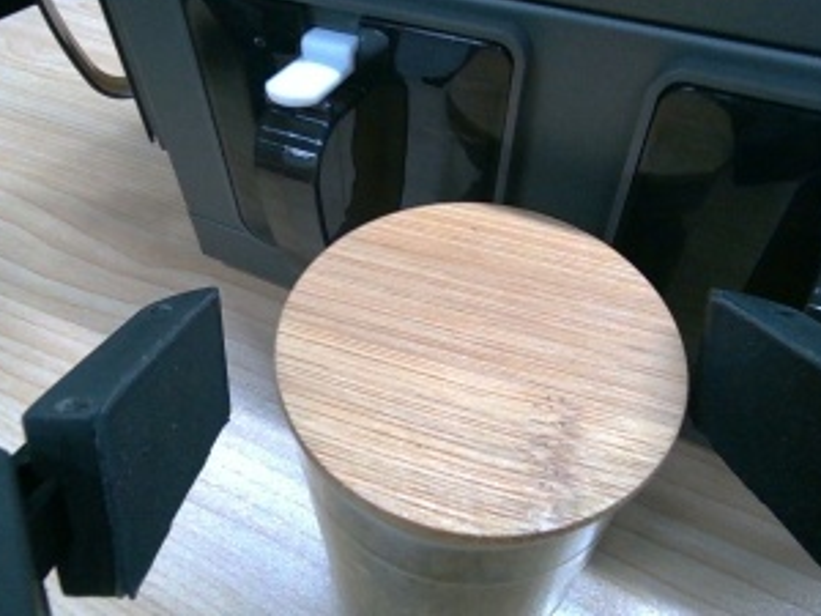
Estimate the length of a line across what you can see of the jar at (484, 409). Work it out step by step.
Actual span ≈ 5.7 cm
Edges: (285, 409), (685, 409)
Span in the image = 685 - 285 = 400 px
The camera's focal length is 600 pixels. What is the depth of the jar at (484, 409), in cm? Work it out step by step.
Distance from the camera = focal length × actual span / span in the image = 600 × 5.7 / 400 = 8.6 cm
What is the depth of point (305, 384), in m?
0.089
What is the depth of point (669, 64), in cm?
9.7
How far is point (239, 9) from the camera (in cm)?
12.7
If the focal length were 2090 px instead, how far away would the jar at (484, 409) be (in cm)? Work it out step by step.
Distance from the camera = focal length × actual span / span in the image = 2090 × 5.7 / 400 = 29.8 cm
